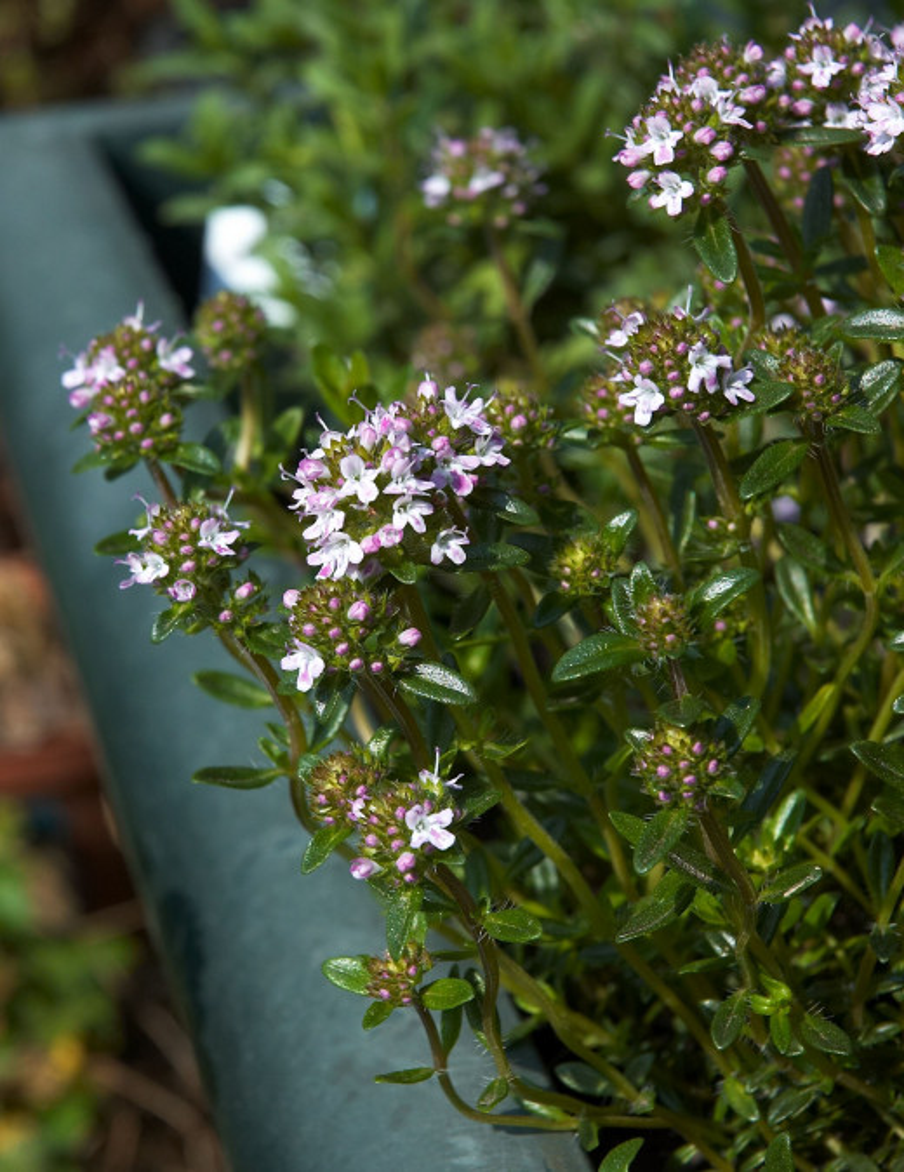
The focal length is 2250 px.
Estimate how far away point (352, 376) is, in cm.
32.7
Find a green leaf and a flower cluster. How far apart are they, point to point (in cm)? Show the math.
Green leaf: at (597, 656), depth ≈ 26.8 cm
Flower cluster: at (395, 484), depth ≈ 25.4 cm
Difference in the image plane ≈ 3.1 cm
Depth difference = 26.8 - 25.4 = 1.4 cm
Distance = sqrt(difference in the image plane^2 + depth difference^2) = sqrt(3.1^2 + 1.4^2) = 3.4 cm
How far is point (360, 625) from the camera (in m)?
0.26
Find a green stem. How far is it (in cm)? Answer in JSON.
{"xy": [557, 731], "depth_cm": 28.7}
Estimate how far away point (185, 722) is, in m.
0.35
